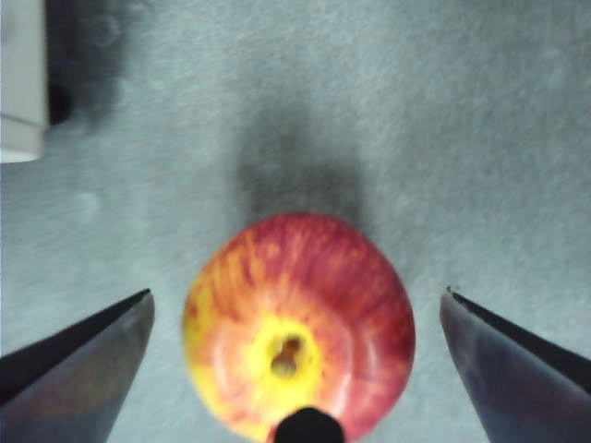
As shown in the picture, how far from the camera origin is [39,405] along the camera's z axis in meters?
0.078

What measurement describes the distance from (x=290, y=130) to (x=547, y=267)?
0.390 feet

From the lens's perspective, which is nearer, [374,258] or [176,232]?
[374,258]

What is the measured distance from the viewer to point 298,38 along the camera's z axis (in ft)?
0.593

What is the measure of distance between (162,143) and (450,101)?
0.126 metres

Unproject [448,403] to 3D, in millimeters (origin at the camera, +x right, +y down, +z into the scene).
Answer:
(60, 76, 172)

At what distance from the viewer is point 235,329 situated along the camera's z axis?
116 mm

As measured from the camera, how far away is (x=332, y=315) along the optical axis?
0.369ft

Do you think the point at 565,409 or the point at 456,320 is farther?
the point at 456,320

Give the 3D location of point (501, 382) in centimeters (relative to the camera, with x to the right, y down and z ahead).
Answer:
(4.8, 3.9, 10.1)

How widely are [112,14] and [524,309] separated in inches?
8.72

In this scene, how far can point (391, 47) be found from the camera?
0.575ft

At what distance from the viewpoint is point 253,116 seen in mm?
183

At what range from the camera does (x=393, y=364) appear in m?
0.115

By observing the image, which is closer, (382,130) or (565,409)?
(565,409)

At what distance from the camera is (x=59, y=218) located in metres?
0.195

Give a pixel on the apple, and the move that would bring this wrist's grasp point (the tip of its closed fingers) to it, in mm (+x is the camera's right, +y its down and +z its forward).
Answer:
(300, 323), offset (-1, 2, -20)

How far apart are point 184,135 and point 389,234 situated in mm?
101
